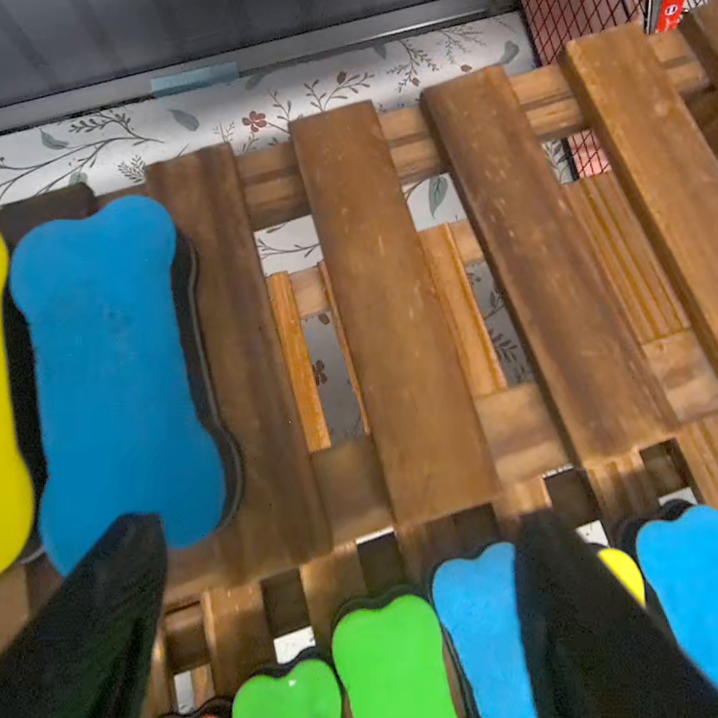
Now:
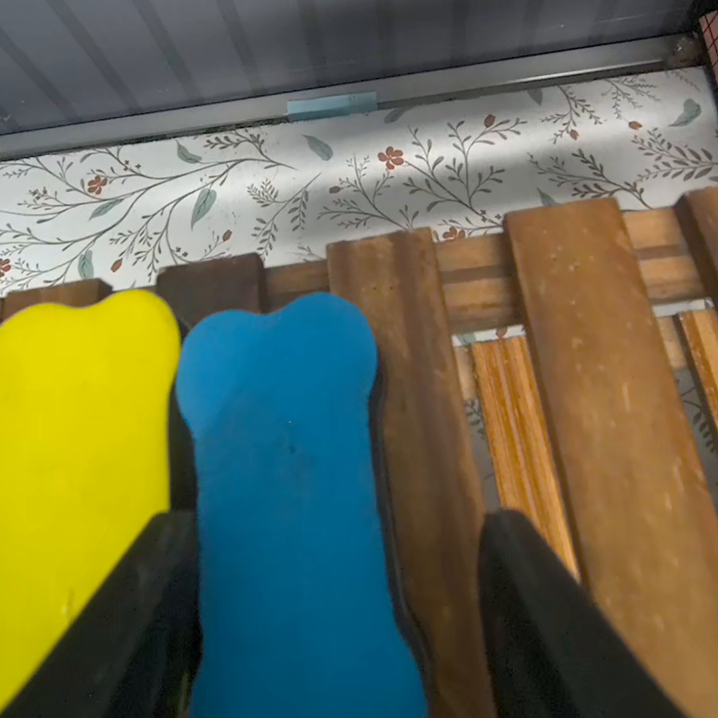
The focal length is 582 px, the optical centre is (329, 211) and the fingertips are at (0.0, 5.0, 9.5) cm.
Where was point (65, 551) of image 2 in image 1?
out of view
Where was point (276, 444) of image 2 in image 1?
[98, 313]
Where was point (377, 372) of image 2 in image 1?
[181, 251]
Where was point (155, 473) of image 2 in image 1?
out of view
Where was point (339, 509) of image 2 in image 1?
[152, 352]
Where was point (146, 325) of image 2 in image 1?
out of view
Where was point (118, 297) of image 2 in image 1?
out of view
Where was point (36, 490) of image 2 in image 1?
out of view
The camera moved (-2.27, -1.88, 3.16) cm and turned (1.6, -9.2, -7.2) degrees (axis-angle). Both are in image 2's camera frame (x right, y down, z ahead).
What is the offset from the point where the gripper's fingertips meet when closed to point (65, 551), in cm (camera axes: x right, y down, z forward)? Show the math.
Same point in image 1: out of view, so can't triangulate
Depth: about 9.8 cm
Right of the camera: about -4.5 cm
Down from the camera: about 5.4 cm
From the fingertips = (right, down, depth) - fingertips = (-4.5, 5.4, 9.8) - (0.0, 5.0, 9.5) = (-4.5, 0.4, 0.3) cm
Between the fingers? maybe
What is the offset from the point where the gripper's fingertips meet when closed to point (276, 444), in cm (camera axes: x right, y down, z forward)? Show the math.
Same point in image 1: (98, 313)
Lens distortion: small
With the camera's turn undone = (98, 313) rotated by (-1.6, 9.2, 7.2) degrees = (188, 302)
Disparity in y = 302 - 444 = -142 px
Pixels from centre = 302 - 211 = 91 px
Depth = (focal length * move down - pixels from centre * move ahead) / disparity = (582 * (-1.88) - 91 * 3.16) / (-142) = (-1094.16 - 287.56) / (-142) = -1381.72 / (-142) = 9.7 cm
Right of the camera: about -0.9 cm
Down from the camera: about 3.6 cm
From the fingertips = (right, down, depth) - fingertips = (-0.9, 3.6, 9.7) - (0.0, 5.0, 9.5) = (-0.9, -1.4, 0.2) cm
Between the fingers? maybe
